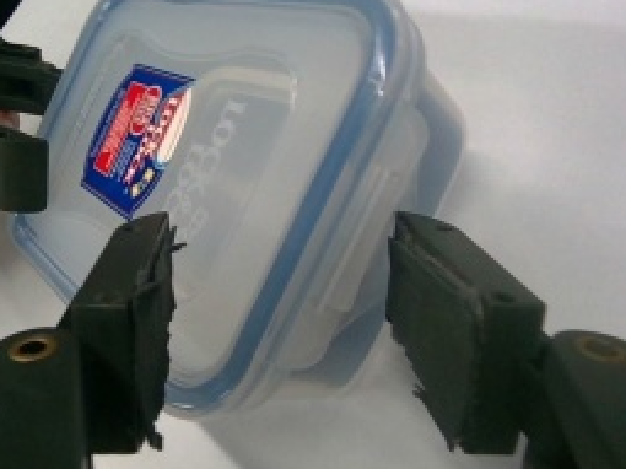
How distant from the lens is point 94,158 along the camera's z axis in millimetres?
165

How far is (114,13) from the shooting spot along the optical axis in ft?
0.564

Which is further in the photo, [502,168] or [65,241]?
[65,241]

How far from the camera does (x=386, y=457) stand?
0.126 meters

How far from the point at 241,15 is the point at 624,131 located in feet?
0.296

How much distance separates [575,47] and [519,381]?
104mm

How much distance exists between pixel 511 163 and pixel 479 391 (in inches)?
3.19

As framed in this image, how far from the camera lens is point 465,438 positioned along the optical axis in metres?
0.077

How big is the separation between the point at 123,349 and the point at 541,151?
11.3 centimetres

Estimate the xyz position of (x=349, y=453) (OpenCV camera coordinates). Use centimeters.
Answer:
(0.8, 5.2, 13.1)

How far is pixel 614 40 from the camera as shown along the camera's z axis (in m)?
0.140

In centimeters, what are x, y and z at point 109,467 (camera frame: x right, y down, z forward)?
(-6.6, 7.6, 16.6)

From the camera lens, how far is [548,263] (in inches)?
4.97

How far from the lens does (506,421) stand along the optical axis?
0.249 ft

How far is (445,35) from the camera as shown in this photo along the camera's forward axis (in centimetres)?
16.7

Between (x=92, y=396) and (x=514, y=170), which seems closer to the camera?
(x=92, y=396)

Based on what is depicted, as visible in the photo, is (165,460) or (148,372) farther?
(165,460)
